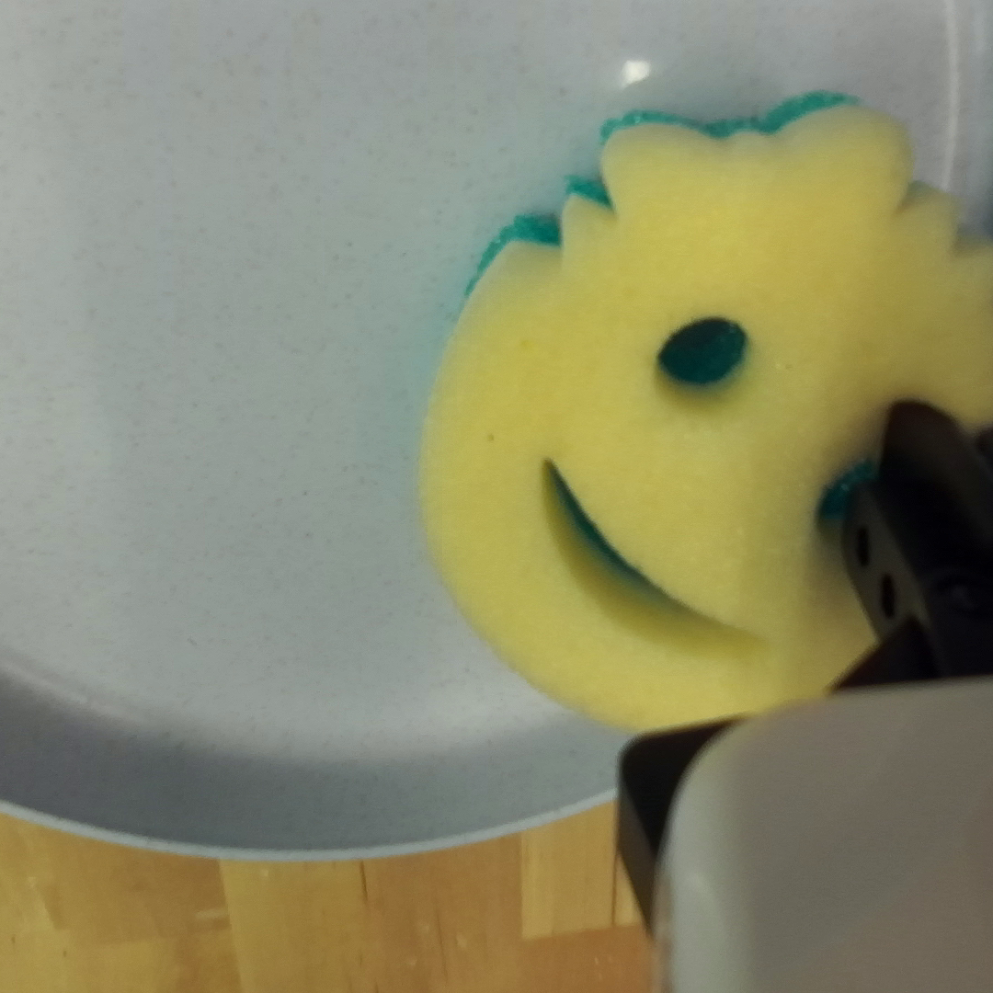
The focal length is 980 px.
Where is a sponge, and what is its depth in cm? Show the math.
Position in the image: (656, 450)
Edge pixels: (531, 684), (895, 122)
Span in pixels = √((895 − 531)² + (684 − 122)²) = 670 px
Physical span ≈ 10.4 cm
Depth = focal length × physical span / span in pixels = 980 × 10.4 / 670 = 15.2 cm
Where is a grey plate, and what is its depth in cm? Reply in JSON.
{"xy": [142, 423], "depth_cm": 17.6}
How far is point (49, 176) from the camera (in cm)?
15.6
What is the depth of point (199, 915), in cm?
23.2
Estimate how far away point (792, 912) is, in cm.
6.4
